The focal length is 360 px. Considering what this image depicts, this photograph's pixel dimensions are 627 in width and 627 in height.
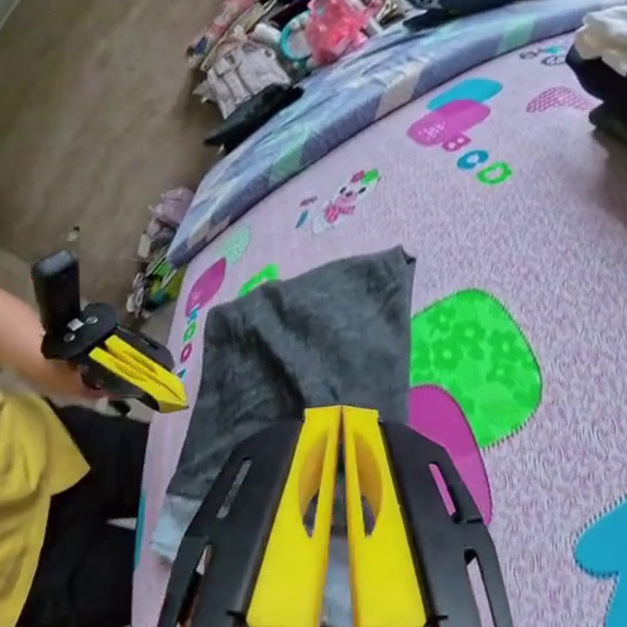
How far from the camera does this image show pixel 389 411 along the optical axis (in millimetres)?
237

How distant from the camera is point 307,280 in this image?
0.360 metres

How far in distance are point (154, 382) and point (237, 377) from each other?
82 mm

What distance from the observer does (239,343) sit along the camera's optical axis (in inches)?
14.57

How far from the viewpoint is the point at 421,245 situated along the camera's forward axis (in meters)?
0.339

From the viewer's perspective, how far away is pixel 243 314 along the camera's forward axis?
38.1 centimetres

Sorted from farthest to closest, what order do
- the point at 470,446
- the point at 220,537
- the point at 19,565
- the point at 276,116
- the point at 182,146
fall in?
the point at 182,146 → the point at 276,116 → the point at 19,565 → the point at 470,446 → the point at 220,537

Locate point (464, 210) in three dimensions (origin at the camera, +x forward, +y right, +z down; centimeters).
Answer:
(33.2, 14.3, -10.6)

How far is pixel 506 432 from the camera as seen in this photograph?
0.187 meters

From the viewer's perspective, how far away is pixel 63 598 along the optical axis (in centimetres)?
30.1

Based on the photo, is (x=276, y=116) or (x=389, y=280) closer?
(x=389, y=280)

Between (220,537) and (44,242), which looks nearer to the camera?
(220,537)

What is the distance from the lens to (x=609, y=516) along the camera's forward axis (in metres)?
0.122

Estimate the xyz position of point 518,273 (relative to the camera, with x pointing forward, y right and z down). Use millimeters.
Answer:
(251, 154, -38)

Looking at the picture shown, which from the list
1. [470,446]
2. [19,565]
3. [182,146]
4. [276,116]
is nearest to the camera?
[470,446]

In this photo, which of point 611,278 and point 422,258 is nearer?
point 611,278

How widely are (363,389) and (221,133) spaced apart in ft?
3.555

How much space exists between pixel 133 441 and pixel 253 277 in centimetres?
31.7

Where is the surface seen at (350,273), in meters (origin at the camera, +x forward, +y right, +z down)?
(0.339, 0.034, -0.038)

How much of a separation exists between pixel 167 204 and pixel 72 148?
892 mm

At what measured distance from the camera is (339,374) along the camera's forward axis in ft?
0.876

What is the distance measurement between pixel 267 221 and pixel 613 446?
599 millimetres

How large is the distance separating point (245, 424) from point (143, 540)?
9.41 inches
